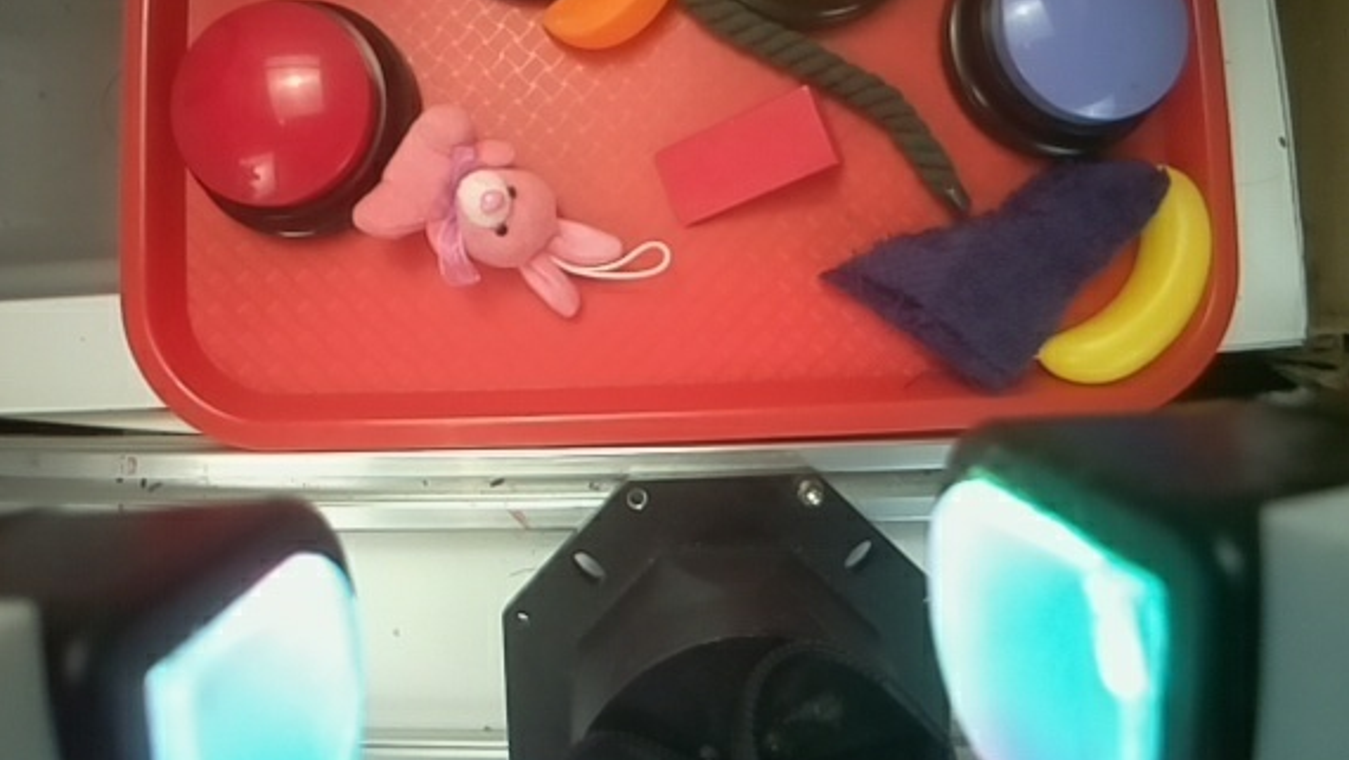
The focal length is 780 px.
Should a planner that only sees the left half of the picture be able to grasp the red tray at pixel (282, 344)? yes
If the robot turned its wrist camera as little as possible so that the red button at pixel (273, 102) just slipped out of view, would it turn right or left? right
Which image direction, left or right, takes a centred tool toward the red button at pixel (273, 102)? left
